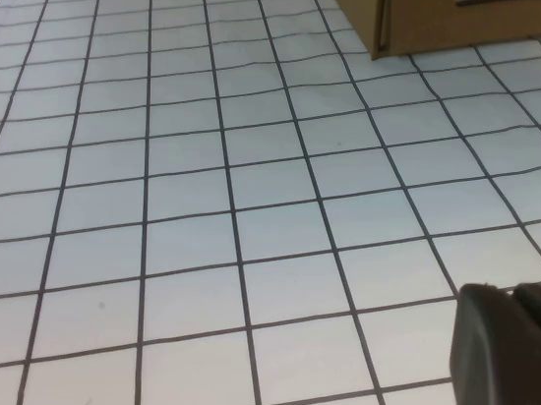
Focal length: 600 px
Q1. Estimate the distance between the camera and the spot at (22,340). Report lengths in m.
A1. 0.265

Q2. How much greater is the camera distance to the spot at (247,282) than to the spot at (510,358), in m?
A2. 0.193

Q3. depth from camera for the spot at (316,251)
Report lengths in m.
A3. 0.293

Q4. At what distance from the camera does the spot at (87,307) appear, in m?
A4. 0.277

Q5. depth from camera for the spot at (459,55)
Report lengths in m.
A5. 0.424

Q6. how far is the spot at (510,358) from the spot at (316,251) in real life
Report lengths in m.
A6. 0.206

Q7. In this picture, how far from the camera is the spot at (63,28), in m?
A7. 0.497

Q8. distance the spot at (459,55) and the spot at (22,340)
Report lengths in m.
A8. 0.333

